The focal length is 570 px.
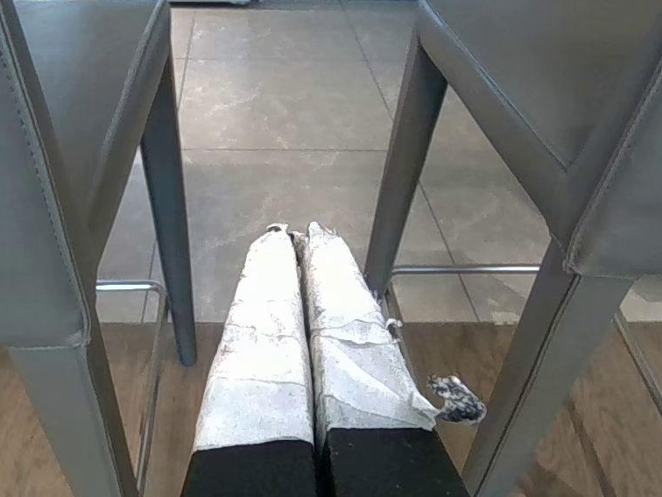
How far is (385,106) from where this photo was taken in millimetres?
1682

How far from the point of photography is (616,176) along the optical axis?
319 mm

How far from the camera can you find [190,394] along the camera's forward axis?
86.9cm

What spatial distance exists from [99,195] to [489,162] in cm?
130.1

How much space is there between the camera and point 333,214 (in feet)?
4.161

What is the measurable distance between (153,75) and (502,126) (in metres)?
0.282

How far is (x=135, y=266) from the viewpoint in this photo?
1073 mm

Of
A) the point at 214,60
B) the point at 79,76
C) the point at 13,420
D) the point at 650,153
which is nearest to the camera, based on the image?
the point at 650,153

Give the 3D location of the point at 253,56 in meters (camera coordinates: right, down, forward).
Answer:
(-0.257, -0.623, 1.874)

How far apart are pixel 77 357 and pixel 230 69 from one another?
163.0 cm

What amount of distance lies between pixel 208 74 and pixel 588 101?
58.77 inches

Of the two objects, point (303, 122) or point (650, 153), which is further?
point (303, 122)

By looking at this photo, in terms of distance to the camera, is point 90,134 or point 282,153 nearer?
point 90,134

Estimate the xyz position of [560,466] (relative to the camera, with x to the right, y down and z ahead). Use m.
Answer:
(0.325, 0.314, 0.857)

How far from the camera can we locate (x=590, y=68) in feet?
1.543

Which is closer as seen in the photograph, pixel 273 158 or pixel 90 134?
pixel 90 134

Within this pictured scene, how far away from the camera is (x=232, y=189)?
1297 millimetres

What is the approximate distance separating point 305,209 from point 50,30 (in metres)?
0.837

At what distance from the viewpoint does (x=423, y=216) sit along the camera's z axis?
50.87 inches

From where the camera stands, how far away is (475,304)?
1.092 metres

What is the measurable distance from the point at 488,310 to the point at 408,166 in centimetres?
45.9

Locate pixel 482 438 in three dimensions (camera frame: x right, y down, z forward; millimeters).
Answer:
(125, 160, 493)

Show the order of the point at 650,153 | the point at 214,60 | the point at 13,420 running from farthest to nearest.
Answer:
the point at 214,60 > the point at 13,420 > the point at 650,153
